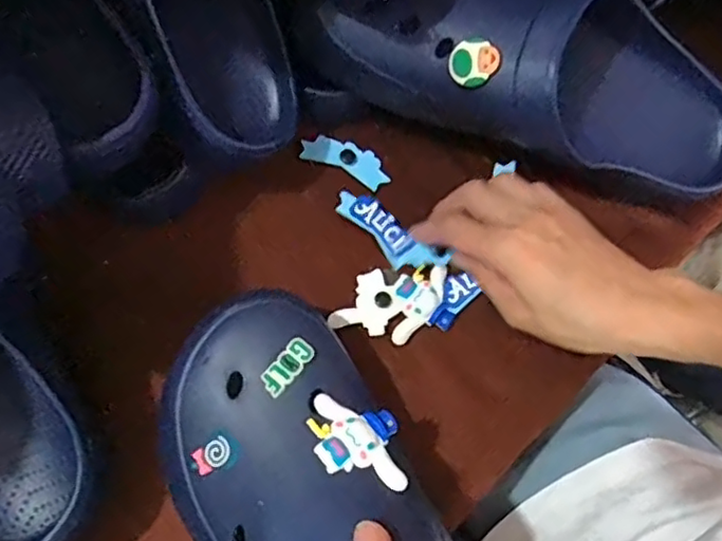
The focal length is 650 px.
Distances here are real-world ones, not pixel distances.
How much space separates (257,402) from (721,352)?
23.6 cm

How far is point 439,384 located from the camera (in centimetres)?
40.2

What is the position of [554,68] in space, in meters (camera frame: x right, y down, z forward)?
(0.103, -0.108, 0.346)

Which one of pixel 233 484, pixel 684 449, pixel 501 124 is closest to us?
pixel 233 484

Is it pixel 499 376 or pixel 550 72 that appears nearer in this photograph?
pixel 550 72

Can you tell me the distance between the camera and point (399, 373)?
1.316 feet

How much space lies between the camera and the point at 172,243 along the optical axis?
17.21 inches

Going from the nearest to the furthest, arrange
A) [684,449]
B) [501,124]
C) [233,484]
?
[233,484] < [501,124] < [684,449]

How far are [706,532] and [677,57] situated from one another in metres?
0.311

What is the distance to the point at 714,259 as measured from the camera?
99.0 cm

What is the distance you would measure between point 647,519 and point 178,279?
1.176ft

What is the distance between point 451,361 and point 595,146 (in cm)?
18.0

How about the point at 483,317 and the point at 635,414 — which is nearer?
the point at 483,317

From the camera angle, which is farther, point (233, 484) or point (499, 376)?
point (499, 376)

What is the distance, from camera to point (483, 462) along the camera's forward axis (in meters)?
0.392

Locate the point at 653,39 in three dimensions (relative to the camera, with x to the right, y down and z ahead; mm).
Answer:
(186, -147, 412)

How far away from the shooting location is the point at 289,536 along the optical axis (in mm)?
300

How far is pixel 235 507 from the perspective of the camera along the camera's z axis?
31.5 cm

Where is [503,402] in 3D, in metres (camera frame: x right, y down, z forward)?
(0.089, 0.082, 0.403)

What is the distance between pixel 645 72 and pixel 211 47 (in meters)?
0.279

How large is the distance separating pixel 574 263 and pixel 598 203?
11.9 centimetres

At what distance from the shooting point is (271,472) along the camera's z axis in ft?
1.020

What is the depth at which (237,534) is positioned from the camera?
0.315 meters
